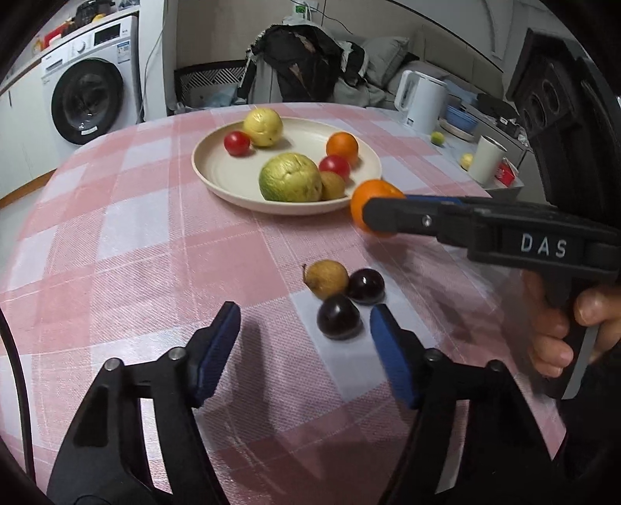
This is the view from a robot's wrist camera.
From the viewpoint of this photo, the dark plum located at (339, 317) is 12.2 cm away.
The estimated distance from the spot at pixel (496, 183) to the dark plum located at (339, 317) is 80.3 cm.
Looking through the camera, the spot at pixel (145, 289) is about 13.6 cm away.
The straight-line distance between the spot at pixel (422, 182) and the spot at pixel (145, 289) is 31.8 cm.
